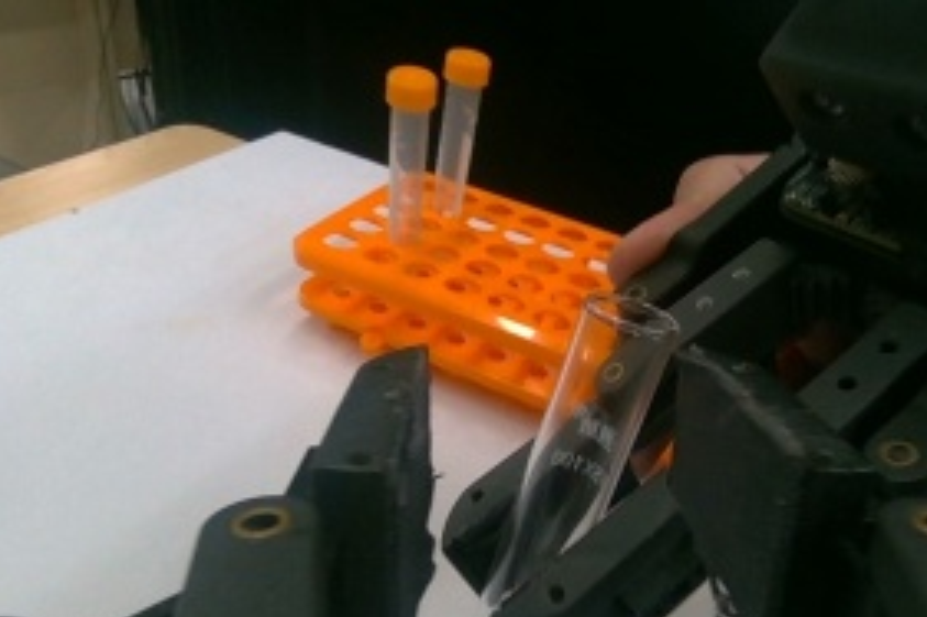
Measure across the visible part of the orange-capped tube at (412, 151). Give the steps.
Physical size ≈ 8.0 cm
Edges: (412, 67), (412, 242)
Apparent size = 242 - 67 = 175 px
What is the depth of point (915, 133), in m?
0.122
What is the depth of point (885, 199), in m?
0.141
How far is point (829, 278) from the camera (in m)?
0.147
